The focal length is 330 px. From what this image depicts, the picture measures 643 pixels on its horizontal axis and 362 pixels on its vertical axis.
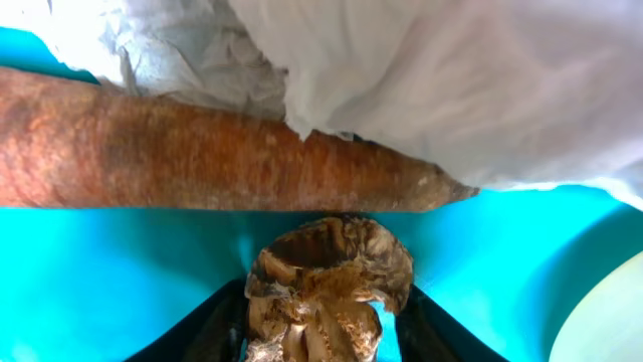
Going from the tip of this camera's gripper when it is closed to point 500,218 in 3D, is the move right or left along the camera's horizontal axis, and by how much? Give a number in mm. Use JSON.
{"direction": "right", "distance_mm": 48}

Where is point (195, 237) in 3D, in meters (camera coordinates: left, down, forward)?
(0.035, 0.015, 0.090)

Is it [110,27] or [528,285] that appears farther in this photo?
[528,285]

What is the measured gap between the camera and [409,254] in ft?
0.270

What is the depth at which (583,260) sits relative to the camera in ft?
0.298

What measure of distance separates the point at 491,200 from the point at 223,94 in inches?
2.75

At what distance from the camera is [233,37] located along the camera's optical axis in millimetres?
63

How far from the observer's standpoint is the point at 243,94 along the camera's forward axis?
6.6 centimetres

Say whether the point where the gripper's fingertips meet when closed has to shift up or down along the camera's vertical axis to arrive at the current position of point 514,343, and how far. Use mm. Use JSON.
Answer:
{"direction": "down", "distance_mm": 19}

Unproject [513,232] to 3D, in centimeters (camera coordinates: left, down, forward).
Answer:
(-5.2, 1.4, 8.8)

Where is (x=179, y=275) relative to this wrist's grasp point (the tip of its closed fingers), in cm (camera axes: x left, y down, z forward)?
(4.1, -0.6, 0.0)

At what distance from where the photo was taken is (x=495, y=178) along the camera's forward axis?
0.044 m

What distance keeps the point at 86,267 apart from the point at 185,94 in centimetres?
6.6

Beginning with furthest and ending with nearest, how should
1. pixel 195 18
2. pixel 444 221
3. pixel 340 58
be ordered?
pixel 444 221, pixel 195 18, pixel 340 58

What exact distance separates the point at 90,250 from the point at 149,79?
5.8 centimetres

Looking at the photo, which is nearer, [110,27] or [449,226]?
[110,27]

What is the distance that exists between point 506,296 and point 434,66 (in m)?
0.088

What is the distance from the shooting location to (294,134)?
0.062 meters

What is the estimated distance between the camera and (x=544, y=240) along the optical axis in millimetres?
89

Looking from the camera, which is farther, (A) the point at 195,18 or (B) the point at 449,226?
(B) the point at 449,226

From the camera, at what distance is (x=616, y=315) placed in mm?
81

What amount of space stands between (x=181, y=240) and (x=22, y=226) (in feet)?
0.144

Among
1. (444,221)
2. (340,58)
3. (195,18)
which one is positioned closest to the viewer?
(340,58)

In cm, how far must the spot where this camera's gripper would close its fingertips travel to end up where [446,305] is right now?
3.9

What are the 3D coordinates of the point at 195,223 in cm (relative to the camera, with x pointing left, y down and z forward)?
(3.4, 1.1, 8.8)

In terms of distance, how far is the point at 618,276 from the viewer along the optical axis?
0.087m
